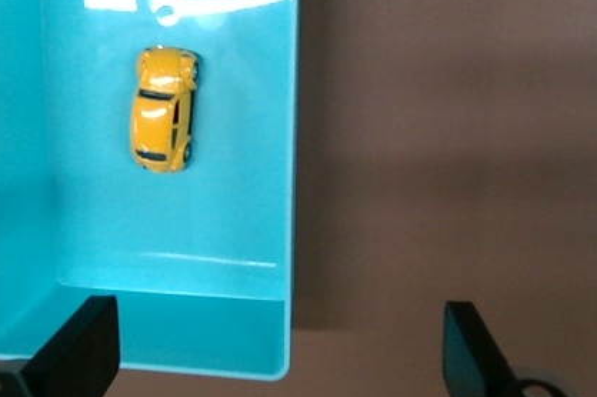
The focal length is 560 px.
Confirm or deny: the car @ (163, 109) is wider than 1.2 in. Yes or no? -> Yes
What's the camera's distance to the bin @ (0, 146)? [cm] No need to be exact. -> I'd estimate 43 cm.
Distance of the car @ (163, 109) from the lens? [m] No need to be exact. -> 0.44 m from the camera.
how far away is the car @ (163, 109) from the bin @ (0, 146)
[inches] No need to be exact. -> Looks like 5 in.
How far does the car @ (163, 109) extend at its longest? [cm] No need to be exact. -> Best guess, 10 cm.
